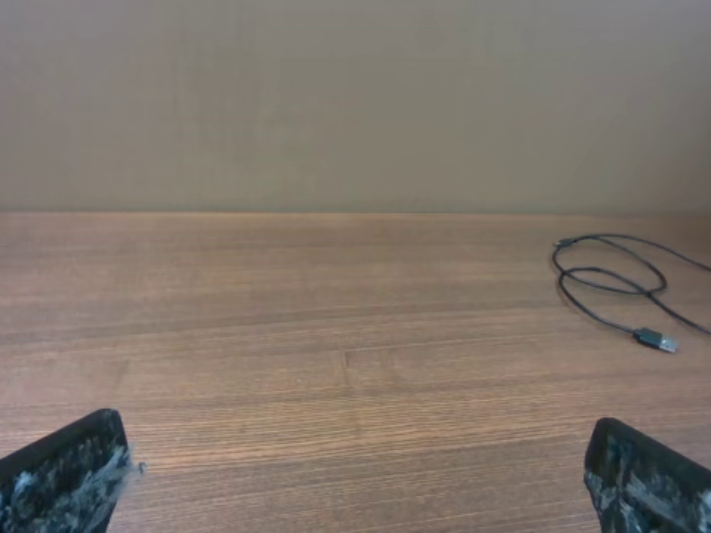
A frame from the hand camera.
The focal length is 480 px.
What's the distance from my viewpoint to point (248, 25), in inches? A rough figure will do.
20 in
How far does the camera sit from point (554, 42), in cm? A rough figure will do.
58 cm
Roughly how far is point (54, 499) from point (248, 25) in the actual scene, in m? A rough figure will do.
0.54 m
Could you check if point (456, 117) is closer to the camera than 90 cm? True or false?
true
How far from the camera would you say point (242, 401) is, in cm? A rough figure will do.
33 cm
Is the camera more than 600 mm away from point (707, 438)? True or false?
false
